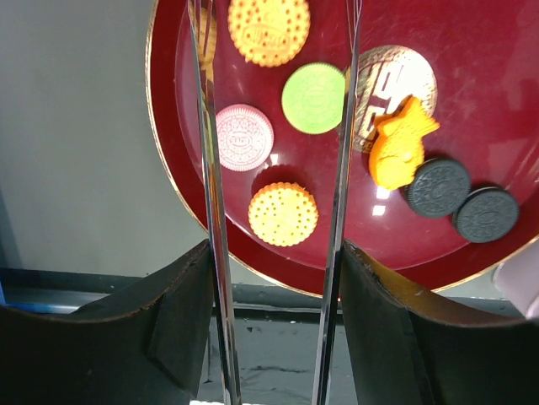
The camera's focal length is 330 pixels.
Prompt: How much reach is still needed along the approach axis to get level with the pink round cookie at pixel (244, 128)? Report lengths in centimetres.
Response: 10.1 centimetres forward.

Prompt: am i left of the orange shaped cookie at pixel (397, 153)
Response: yes

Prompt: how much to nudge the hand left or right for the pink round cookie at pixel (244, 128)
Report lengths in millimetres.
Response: Looks like 22 millimetres to the left.

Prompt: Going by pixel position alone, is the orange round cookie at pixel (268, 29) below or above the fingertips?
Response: In the picture, the orange round cookie at pixel (268, 29) is above the fingertips.

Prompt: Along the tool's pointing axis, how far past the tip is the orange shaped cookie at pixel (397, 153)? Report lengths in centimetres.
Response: About 8.5 centimetres along the axis.

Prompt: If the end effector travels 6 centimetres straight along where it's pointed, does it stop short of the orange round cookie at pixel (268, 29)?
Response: yes

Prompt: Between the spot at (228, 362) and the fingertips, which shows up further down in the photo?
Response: In the photo, the spot at (228, 362) appears further down.

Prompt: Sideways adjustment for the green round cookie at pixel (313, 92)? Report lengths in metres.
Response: It comes to 0.024 metres to the right.

